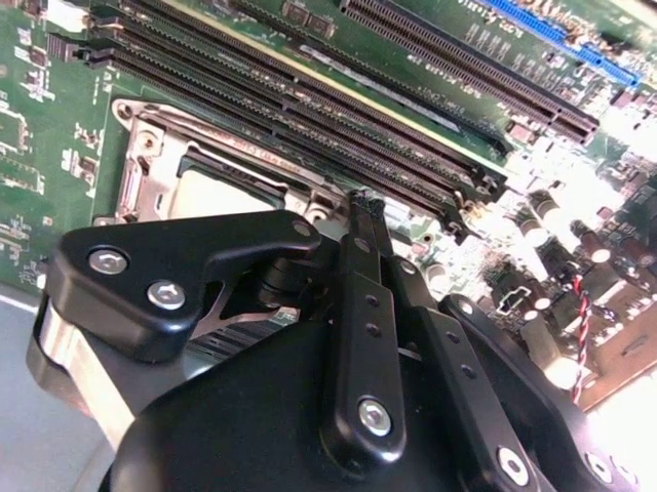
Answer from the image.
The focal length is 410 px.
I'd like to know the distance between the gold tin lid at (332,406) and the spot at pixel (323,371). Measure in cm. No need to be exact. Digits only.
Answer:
not in frame
Could you figure out which of the spot at pixel (27,278) and the green motherboard at (30,133) is farther away?
Answer:
spot at pixel (27,278)
